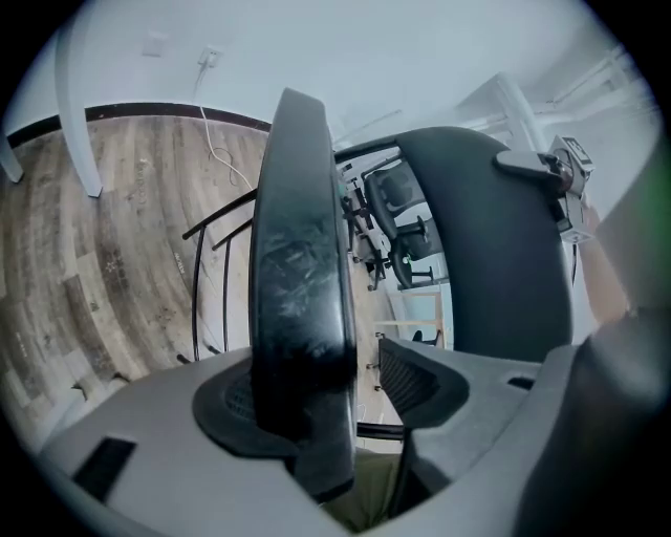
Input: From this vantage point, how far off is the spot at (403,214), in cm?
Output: 176.3
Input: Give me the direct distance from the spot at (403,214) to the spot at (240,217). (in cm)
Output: 171.1
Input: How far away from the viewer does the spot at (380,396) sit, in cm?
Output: 158.2
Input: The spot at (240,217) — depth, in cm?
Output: 73.6
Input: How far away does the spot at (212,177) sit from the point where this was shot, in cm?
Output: 61.8
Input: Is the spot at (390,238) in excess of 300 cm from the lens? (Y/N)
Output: N
